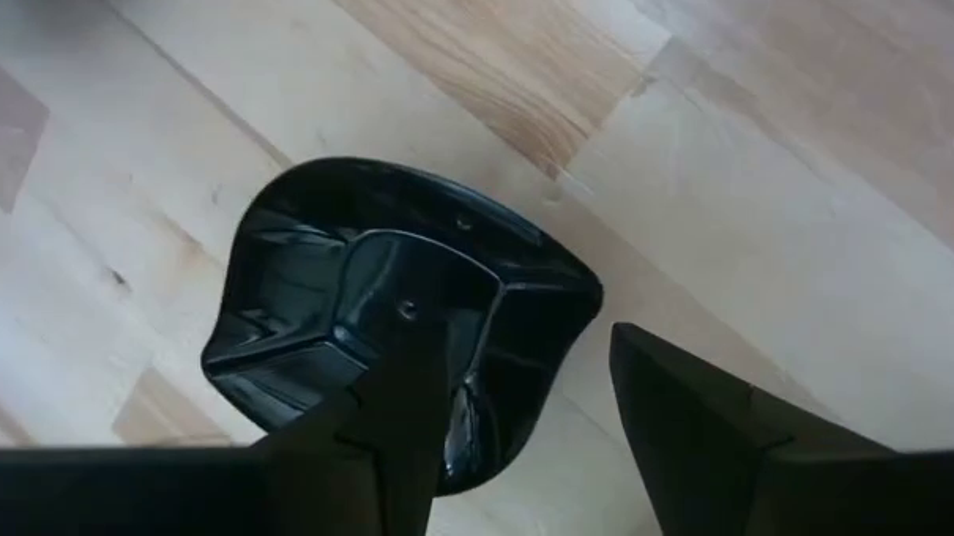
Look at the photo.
Along the tool axis, the glossy black dish located at 376,251 sits beyond the tool tip by 16 millimeters.
To reach the glossy black dish located at 376,251, the hand has to go left.
